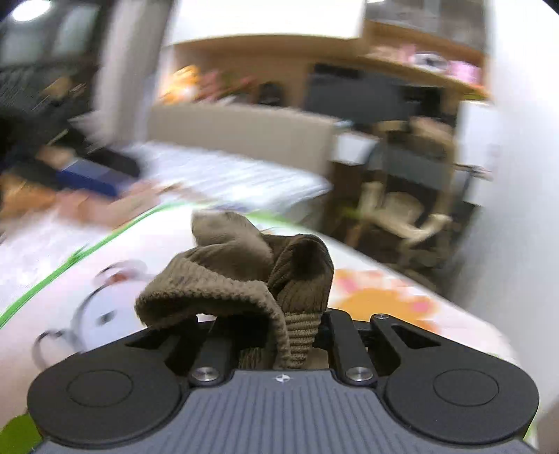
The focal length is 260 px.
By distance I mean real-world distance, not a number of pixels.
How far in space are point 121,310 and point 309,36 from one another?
5.429 feet

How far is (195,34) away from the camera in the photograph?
141.1 centimetres

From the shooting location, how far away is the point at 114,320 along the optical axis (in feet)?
0.743

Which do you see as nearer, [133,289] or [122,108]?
[133,289]

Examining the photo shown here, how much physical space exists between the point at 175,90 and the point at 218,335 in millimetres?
2151

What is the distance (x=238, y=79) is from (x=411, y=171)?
1243 millimetres

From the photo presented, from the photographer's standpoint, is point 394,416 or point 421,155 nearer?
point 394,416

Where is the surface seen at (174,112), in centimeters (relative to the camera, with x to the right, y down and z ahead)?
(-76.6, -88.1, 157.9)

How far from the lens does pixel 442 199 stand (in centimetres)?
94.5

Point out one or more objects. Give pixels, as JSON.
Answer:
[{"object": "brown knit garment", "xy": [245, 279]}]

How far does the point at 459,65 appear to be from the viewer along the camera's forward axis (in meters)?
1.154

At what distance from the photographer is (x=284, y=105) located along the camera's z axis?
5.847 ft

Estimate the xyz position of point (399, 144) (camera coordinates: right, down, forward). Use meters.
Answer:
(0.568, -0.461, 1.145)

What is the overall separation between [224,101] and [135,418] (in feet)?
6.610

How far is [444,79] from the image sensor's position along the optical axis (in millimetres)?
1215

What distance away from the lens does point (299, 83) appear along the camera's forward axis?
1.681m

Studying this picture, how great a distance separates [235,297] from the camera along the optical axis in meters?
0.075

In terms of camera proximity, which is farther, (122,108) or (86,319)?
(122,108)
